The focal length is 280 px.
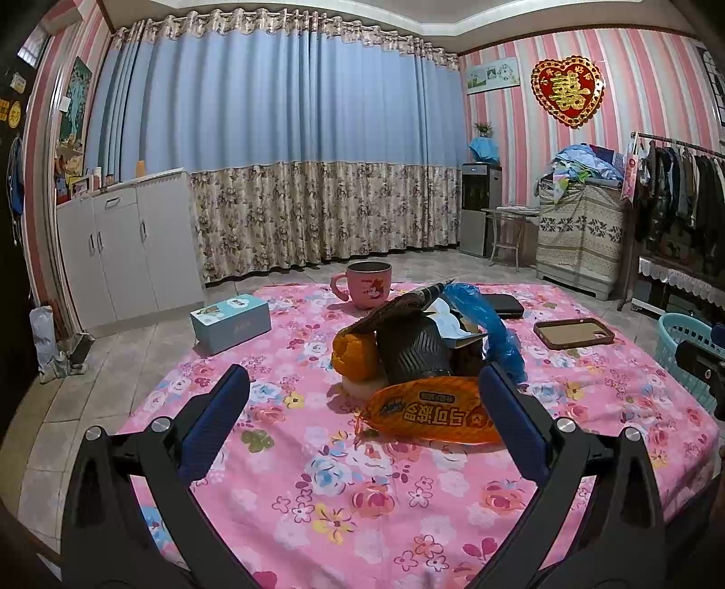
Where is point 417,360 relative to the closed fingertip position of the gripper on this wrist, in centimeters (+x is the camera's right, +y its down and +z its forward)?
(5.0, 3.1, 11.5)

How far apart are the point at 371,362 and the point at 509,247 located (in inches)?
106.44

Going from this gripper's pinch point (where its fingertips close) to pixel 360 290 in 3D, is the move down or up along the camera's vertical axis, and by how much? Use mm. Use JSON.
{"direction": "up", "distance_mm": 31}

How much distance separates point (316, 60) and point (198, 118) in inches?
46.61

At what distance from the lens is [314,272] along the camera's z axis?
2407 millimetres

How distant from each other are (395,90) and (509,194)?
165.2 centimetres

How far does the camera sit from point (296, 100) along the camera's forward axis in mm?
1993

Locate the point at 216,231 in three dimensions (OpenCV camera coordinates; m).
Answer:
(-1.182, -0.459, 2.024)

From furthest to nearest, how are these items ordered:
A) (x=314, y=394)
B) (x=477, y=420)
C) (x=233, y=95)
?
(x=233, y=95)
(x=314, y=394)
(x=477, y=420)

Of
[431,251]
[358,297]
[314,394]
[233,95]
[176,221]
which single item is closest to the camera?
[314,394]

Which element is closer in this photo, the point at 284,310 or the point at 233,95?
the point at 284,310

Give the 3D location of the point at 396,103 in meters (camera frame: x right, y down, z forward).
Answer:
(0.355, -1.901, 2.426)

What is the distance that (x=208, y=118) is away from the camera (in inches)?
66.90

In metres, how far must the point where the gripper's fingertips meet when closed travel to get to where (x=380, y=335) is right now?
0.145

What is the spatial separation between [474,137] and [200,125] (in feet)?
9.509

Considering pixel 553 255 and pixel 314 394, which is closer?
pixel 314 394

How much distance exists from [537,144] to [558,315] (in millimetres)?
2728

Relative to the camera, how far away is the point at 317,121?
7.105 feet

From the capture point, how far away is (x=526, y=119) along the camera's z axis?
216.5cm

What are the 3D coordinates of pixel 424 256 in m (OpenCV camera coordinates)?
(0.650, -0.333, 2.878)

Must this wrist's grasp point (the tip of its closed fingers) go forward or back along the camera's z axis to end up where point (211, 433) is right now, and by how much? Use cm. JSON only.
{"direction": "back", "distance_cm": 6.2}

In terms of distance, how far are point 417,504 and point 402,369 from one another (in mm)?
123

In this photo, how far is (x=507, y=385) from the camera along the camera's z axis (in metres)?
0.083

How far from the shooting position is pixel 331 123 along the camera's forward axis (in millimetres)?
2225

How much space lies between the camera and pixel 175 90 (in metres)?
1.427

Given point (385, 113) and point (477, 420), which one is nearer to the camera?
point (477, 420)

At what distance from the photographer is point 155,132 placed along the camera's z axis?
1455mm
